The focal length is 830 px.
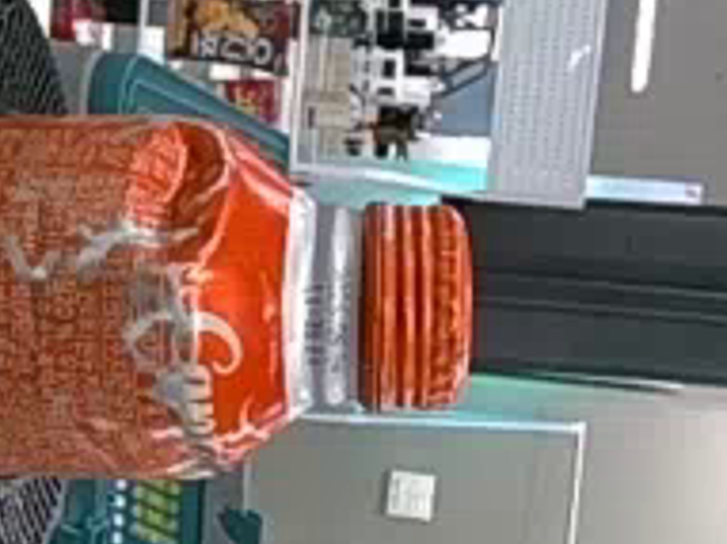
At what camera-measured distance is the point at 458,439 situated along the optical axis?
7.391 ft

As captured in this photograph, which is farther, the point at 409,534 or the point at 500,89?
the point at 409,534

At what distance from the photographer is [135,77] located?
0.888 feet

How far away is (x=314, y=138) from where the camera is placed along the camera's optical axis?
150.6cm

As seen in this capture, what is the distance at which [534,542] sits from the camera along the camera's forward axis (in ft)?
7.355

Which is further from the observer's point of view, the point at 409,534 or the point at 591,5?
the point at 409,534

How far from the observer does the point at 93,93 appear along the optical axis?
26.6 cm

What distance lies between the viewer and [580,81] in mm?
1609

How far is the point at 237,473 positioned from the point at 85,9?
4.064 feet

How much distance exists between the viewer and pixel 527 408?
2.238m

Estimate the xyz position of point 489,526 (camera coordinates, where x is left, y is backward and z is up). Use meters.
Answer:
(-0.346, -2.251, -0.703)

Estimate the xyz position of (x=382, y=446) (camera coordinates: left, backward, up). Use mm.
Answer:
(-53, -2272, -485)

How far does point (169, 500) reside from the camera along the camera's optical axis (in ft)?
1.857

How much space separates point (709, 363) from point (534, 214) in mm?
434

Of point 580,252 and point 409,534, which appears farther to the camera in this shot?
point 409,534

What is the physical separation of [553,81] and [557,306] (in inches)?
17.92

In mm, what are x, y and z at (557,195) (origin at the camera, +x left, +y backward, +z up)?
(-381, -1623, 149)

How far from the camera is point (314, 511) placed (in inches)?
90.46

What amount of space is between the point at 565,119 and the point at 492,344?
46.2cm

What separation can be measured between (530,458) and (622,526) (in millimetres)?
312

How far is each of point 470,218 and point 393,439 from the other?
36.06 inches
